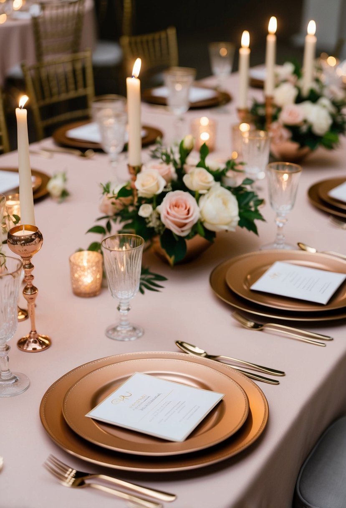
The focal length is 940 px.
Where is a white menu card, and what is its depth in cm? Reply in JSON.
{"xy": [156, 407], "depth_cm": 144.8}
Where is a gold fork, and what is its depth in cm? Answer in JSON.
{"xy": [82, 476], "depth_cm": 133.8}
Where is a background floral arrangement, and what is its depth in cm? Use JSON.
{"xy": [178, 200], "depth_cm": 181.7}
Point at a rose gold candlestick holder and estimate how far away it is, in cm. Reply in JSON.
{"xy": [29, 290], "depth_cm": 161.1}
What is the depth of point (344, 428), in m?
1.77
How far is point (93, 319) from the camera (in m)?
1.76
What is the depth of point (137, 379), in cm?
151.3
